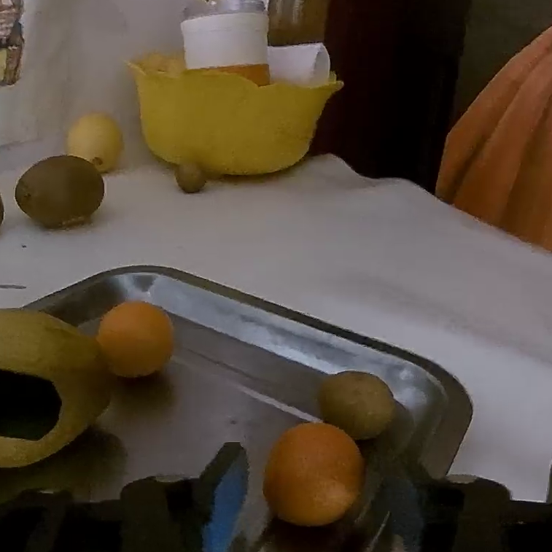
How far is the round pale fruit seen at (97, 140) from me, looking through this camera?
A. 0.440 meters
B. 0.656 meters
A
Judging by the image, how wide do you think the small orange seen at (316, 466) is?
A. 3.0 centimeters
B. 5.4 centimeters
A
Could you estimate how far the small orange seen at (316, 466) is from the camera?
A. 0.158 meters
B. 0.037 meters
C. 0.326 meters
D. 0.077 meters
A
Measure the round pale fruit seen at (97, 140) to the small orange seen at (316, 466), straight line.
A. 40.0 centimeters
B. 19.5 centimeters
A
